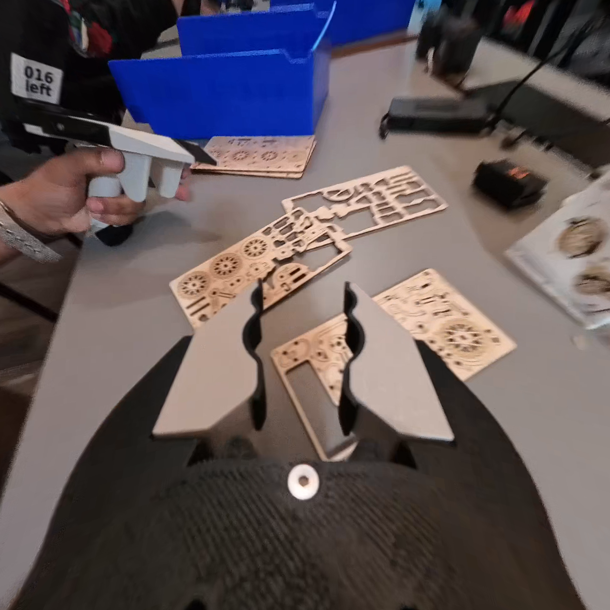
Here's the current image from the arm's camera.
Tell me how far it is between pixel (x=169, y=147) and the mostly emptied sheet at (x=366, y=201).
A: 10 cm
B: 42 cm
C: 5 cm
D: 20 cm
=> D
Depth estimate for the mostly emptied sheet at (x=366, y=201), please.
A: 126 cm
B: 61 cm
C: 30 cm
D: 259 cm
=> C
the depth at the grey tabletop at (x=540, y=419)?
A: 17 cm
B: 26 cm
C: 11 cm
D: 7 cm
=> A
